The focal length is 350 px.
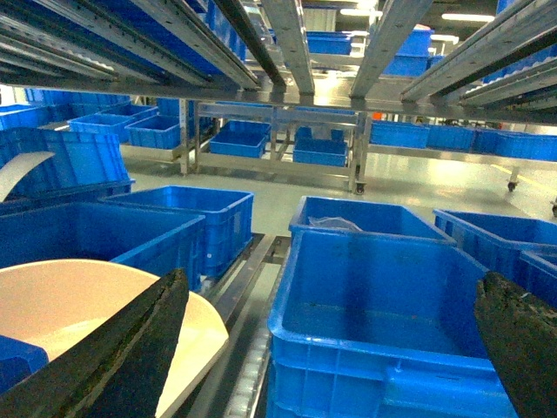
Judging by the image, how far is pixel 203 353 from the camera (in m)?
0.29

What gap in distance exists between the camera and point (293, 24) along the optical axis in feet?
1.49

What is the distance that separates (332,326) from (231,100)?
0.73 meters

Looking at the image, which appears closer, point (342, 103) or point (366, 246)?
point (366, 246)

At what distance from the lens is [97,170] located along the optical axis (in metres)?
1.07

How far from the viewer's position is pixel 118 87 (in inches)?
43.78

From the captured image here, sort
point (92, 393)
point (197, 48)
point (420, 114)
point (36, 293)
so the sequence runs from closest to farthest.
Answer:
point (92, 393) → point (36, 293) → point (197, 48) → point (420, 114)

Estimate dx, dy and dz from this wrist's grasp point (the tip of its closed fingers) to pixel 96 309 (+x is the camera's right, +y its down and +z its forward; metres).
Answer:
(-0.182, 0.064, 0.216)

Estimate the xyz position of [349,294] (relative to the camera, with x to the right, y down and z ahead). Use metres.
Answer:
(0.137, 0.170, 0.745)

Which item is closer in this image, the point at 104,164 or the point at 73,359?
the point at 73,359

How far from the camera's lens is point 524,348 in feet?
0.26

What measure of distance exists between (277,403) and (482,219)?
3.146ft

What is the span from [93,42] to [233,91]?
432 mm

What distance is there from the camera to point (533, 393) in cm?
7.7

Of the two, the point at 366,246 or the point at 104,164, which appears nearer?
the point at 366,246

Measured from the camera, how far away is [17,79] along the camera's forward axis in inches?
43.55

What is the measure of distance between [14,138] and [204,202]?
1.681ft

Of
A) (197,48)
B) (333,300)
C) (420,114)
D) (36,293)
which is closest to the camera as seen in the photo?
(36,293)

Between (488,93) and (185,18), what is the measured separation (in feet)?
2.33

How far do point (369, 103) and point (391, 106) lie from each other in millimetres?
64

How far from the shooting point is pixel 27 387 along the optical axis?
61mm

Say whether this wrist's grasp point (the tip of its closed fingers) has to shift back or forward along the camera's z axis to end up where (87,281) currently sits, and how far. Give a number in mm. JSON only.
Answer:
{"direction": "forward", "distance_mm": 216}

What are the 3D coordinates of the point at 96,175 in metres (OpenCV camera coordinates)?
(-0.582, -0.122, 1.069)

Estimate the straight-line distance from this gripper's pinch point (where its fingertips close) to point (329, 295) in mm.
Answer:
672

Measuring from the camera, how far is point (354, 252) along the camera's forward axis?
0.72 meters

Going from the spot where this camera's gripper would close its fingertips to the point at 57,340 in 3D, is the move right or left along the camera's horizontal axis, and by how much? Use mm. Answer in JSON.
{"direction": "left", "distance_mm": 202}

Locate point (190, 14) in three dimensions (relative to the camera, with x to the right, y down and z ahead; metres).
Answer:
(-0.137, -0.290, 0.501)
